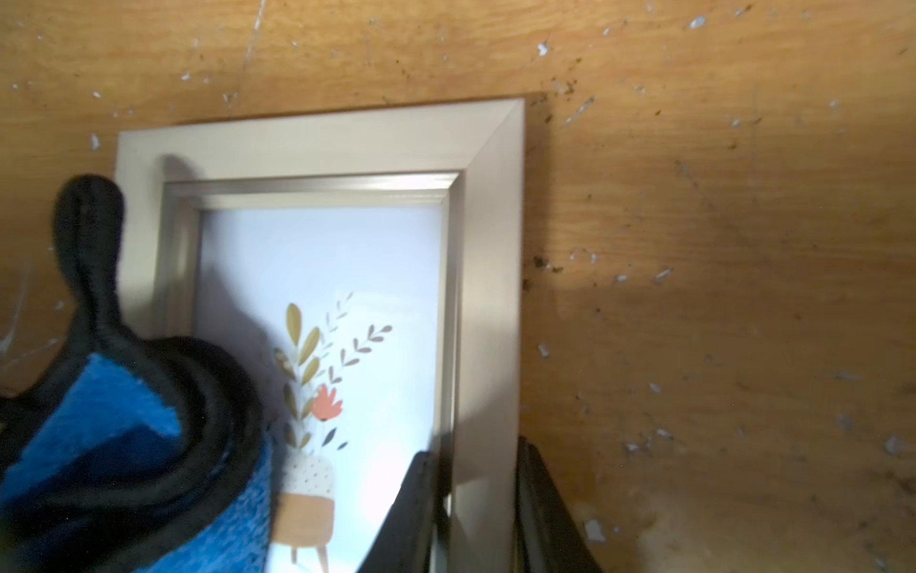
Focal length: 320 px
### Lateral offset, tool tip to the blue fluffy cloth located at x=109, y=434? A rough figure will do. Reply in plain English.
The left-right offset of the blue fluffy cloth located at x=109, y=434 with respect to the end effector is 4 in left.

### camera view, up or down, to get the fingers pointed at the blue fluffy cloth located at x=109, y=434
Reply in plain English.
In image space, the end effector points at the blue fluffy cloth located at x=109, y=434 after moving up.

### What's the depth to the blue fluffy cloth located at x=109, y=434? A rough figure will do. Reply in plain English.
The distance from the camera to the blue fluffy cloth located at x=109, y=434 is 3 in.

